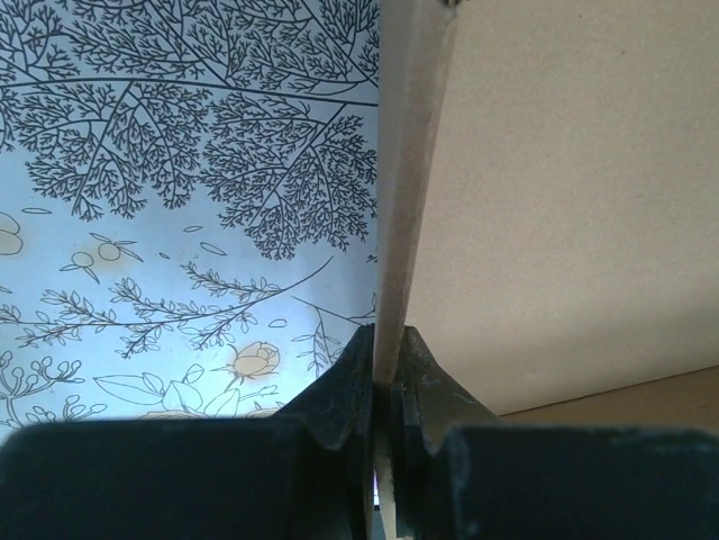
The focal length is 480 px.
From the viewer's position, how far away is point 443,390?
0.089 meters

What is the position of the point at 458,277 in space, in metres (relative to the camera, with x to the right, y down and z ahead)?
(0.035, 0.003, 0.165)

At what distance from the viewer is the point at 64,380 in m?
0.189

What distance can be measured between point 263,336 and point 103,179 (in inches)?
3.06

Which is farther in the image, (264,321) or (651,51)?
(264,321)

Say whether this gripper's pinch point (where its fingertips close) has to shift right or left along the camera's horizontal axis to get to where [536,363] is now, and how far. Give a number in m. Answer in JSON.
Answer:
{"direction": "right", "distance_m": 0.065}

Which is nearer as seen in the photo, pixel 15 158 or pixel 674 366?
pixel 15 158

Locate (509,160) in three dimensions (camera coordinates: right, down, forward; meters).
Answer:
(0.046, -0.033, 0.145)

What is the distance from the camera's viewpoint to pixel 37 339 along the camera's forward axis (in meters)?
0.179

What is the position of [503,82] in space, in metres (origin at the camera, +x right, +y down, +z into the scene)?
(0.040, -0.052, 0.132)

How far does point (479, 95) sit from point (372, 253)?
0.232ft

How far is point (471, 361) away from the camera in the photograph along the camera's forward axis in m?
0.189

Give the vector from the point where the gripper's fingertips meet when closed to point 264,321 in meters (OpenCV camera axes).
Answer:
(-0.046, -0.001, 0.040)

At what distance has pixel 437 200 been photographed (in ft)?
0.480

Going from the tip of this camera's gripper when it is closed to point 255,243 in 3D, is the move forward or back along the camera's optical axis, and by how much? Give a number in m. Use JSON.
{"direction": "forward", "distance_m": 0.024}

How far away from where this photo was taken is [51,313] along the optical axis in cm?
17.5

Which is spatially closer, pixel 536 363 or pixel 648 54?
pixel 648 54

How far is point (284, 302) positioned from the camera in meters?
0.186

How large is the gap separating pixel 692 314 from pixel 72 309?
25.1 centimetres

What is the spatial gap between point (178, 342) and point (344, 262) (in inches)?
2.77

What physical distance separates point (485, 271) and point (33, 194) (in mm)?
146

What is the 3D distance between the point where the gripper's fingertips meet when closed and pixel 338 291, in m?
0.044

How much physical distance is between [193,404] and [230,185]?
9.7 cm

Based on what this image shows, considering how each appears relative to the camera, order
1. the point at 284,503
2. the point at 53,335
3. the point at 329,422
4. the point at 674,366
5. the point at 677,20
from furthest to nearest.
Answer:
the point at 674,366
the point at 53,335
the point at 677,20
the point at 329,422
the point at 284,503

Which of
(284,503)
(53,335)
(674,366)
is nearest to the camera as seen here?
(284,503)

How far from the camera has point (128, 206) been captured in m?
0.160

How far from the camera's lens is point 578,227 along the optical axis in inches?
6.49
